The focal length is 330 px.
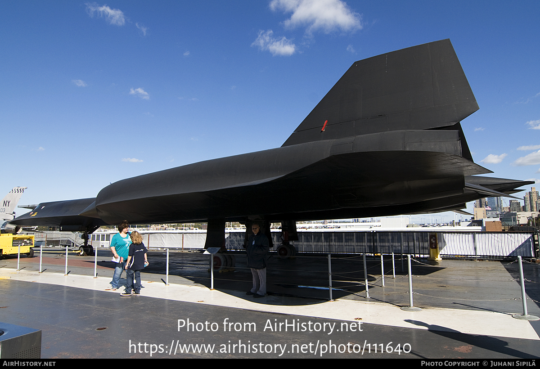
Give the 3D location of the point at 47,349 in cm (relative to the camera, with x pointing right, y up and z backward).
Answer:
(-266, -197, -392)

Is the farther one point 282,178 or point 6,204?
point 6,204

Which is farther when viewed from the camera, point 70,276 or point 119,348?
point 70,276

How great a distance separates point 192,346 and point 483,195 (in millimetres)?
9983

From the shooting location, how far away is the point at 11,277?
33.6 feet

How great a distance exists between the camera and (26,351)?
2.18 meters

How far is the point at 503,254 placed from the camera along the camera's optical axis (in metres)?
15.5

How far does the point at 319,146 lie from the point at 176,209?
5.31 m

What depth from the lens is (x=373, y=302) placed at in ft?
21.2

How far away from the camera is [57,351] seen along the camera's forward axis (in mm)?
3861

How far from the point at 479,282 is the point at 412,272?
2.51 meters

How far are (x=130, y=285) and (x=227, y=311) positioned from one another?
2.85 m

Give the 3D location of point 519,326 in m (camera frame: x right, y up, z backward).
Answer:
(3.59, -2.04, -4.74)

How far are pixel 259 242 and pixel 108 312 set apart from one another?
9.87 ft

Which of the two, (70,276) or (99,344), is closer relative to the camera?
(99,344)

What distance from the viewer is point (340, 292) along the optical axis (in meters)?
7.57

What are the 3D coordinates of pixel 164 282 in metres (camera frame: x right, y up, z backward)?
(-2.90, -2.69, -9.02)

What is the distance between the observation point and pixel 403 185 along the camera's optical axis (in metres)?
6.69

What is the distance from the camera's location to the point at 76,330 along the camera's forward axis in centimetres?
470

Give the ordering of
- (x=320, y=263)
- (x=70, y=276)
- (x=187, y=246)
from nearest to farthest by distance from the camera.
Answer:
(x=70, y=276)
(x=320, y=263)
(x=187, y=246)

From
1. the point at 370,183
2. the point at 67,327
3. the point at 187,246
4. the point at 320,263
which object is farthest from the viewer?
the point at 187,246

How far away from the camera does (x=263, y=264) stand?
6871 mm

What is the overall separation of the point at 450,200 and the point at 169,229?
225ft
